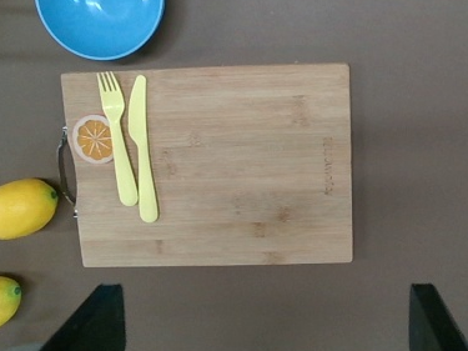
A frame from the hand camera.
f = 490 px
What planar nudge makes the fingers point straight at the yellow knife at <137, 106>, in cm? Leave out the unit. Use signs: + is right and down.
[-17.3, -3.4]

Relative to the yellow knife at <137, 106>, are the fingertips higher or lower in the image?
lower

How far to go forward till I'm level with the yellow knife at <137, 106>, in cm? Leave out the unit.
39.0

